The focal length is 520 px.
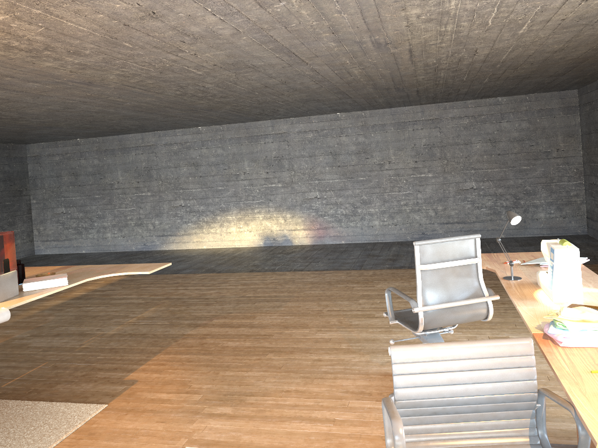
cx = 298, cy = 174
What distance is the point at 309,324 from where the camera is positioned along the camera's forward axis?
193 inches

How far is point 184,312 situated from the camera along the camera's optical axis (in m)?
5.64

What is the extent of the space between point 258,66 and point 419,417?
3.89 m

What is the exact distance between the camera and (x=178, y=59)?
449 centimetres

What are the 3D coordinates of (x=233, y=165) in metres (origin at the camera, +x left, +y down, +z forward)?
(1.37, -0.17, 10.82)

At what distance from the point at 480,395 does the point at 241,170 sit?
9268mm

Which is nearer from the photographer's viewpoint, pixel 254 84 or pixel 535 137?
pixel 254 84

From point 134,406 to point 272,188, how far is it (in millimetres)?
7356

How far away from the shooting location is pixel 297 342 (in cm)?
442

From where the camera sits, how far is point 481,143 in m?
9.60

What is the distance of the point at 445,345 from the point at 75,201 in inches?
453

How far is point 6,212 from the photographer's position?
11387 mm

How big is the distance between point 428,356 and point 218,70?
13.0ft

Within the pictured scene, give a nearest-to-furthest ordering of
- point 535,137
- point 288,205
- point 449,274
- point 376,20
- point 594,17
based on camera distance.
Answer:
point 449,274
point 376,20
point 594,17
point 535,137
point 288,205

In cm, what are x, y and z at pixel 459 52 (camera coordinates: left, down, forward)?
(-159, -121, 512)

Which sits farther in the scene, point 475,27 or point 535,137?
point 535,137

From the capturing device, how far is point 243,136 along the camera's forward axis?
1075cm

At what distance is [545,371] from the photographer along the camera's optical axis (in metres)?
3.46

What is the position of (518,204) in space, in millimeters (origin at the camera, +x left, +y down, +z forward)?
(-4031, 561, 9475)

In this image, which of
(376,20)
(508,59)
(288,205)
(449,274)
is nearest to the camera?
(449,274)

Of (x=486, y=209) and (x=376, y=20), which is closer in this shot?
(x=376, y=20)

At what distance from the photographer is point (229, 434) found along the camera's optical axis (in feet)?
9.67

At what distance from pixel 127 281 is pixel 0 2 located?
553 centimetres
